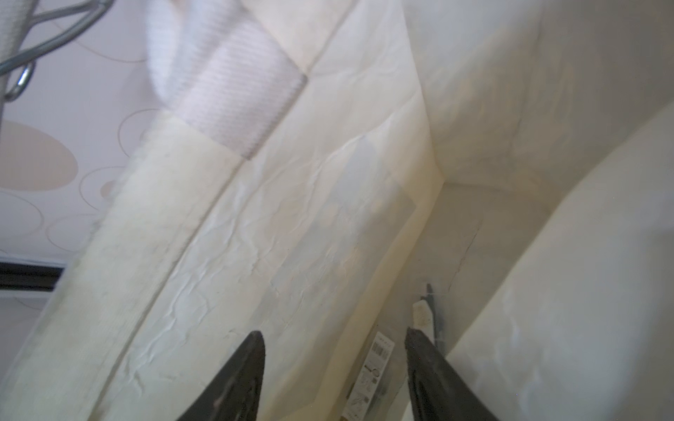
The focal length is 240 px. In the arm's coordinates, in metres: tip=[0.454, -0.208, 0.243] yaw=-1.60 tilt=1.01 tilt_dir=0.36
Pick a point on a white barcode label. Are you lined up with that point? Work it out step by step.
White barcode label: at (359, 401)
Where the gripper would land if lowered straight down: (436, 330)
Gap right in the picture ≈ -0.096 m
Gap up in the picture ≈ -0.071 m
Picture right, in the arm's axes = (cos(yaw), sin(yaw)) = (cos(-1.60), sin(-1.60)) = (-0.029, -1.000)
Picture up, in the arm's axes = (-sin(yaw), cos(yaw)) = (1.000, -0.029)
Move = gap right × picture right + gap up × picture up = -0.096 × (-0.029, -1.000) + (-0.071) × (1.000, -0.029) = (-0.068, 0.098) m
New position = tip + move = (0.454, -0.208) + (-0.068, 0.098) = (0.386, -0.110) m
Length of the move = √((-0.068)² + 0.098²) = 0.119 m
Lined up (within 0.02 m)? 0.119 ≥ 0.02, so no
